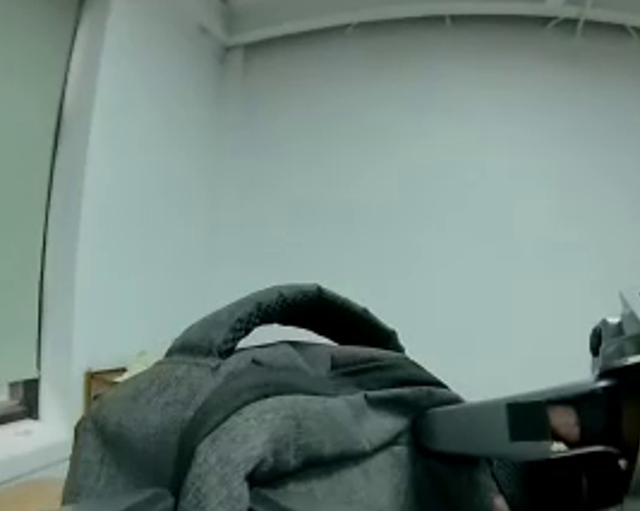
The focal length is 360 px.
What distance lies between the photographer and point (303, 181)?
8.441 feet

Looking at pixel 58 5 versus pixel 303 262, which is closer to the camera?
pixel 58 5

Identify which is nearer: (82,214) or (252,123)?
(82,214)

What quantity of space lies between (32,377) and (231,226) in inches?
67.00

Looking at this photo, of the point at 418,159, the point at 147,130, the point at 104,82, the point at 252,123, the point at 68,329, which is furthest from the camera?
the point at 252,123

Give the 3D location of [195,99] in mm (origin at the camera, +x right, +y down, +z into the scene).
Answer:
(-795, -1094, 2338)

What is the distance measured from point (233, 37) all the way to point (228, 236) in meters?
1.546

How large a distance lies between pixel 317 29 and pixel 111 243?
2.247m

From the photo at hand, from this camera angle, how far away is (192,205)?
2.332 metres

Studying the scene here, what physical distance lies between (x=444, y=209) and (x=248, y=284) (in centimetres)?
138.8

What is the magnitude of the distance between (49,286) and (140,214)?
2.083 feet

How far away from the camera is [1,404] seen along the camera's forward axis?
129.2cm

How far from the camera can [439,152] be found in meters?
2.409

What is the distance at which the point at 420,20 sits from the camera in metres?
2.528

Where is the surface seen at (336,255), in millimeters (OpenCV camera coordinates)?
(111, -1, 2457)

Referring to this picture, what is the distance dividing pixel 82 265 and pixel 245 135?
5.516ft

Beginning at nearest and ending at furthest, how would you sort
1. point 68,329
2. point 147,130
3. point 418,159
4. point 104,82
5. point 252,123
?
1. point 68,329
2. point 104,82
3. point 147,130
4. point 418,159
5. point 252,123

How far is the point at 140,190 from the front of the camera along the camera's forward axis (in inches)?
71.47

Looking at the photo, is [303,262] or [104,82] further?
[303,262]

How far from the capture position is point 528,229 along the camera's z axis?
2.242 meters

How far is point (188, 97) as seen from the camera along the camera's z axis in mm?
2256

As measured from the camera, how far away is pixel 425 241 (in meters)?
2.362

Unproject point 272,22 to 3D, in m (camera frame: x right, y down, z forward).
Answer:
(-0.267, -1.732, 2.540)
